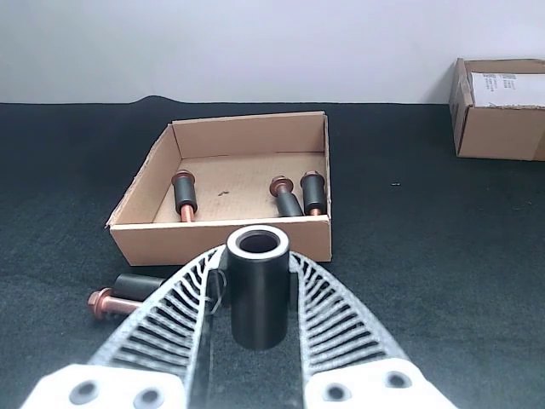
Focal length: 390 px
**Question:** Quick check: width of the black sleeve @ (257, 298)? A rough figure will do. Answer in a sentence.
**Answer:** The estimated width of the black sleeve @ (257, 298) is 2 centimeters.

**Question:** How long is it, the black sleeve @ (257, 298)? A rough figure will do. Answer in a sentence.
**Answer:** The longest visible dimension of the black sleeve @ (257, 298) is 4 centimeters.

